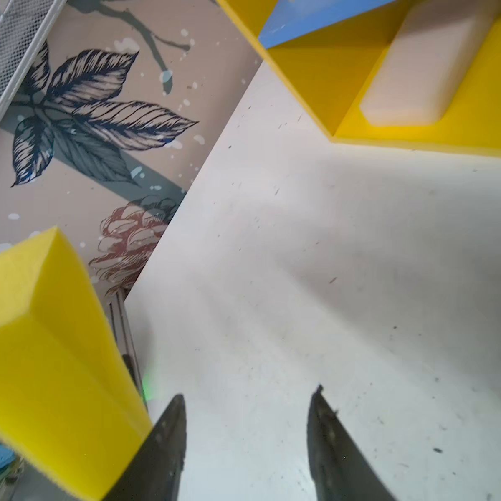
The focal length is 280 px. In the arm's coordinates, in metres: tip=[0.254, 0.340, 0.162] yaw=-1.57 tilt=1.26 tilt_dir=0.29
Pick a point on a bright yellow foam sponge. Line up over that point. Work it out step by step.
Bright yellow foam sponge: pixel (21, 360)
Spot straight below the gripper: (399, 445)
Offset right in the image ≈ -0.031 m
Offset up in the image ≈ 0.007 m
Image right, in the arm's axes = (cos(yaw), sin(yaw)) = (cos(-1.57), sin(-1.57)) = (0.001, -1.000)
Image up, in the arm's axes = (-sin(yaw), cos(yaw)) = (1.000, 0.001)
Move = offset right × image right + offset up × image up = -0.031 × (0.001, -1.000) + 0.007 × (1.000, 0.001) = (0.007, 0.031) m
Goal = tip + move = (0.254, 0.340) + (0.007, 0.031) = (0.261, 0.371) m
Distance to move = √(0.007² + 0.031²) = 0.032 m
Lined up before moving (within 0.02 m)? 0.032 ≥ 0.02, so no
